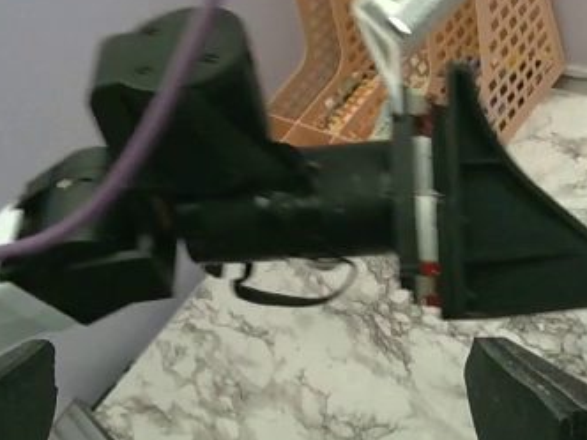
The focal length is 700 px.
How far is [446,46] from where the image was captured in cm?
86.0

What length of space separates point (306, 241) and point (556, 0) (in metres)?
0.671

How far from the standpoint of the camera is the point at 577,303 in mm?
279

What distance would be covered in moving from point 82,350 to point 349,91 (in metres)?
0.531

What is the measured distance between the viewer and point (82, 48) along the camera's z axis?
2.743ft

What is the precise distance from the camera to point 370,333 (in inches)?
31.87

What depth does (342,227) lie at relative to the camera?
1.042 ft

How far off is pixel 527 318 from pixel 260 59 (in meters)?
0.523

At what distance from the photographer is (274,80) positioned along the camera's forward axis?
3.390 ft

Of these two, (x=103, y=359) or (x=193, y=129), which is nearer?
(x=193, y=129)

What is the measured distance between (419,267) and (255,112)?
3.75 inches

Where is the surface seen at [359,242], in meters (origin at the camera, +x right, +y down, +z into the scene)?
(0.031, 0.011, 0.322)

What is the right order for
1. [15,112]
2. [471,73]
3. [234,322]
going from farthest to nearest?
1. [234,322]
2. [15,112]
3. [471,73]

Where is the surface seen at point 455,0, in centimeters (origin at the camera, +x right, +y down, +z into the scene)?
(7.3, -9.8, 31.9)

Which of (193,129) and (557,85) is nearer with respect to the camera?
(193,129)

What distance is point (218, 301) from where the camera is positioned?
965 millimetres

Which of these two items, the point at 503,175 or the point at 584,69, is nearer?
the point at 503,175

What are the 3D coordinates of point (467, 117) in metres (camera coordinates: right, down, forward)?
(0.069, -0.040, 0.277)

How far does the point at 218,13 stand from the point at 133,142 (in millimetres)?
64

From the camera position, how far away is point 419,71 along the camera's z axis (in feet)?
2.900

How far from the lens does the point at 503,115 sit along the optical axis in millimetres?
864

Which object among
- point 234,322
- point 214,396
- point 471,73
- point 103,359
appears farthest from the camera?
point 103,359

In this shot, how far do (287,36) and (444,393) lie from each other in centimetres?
56.6
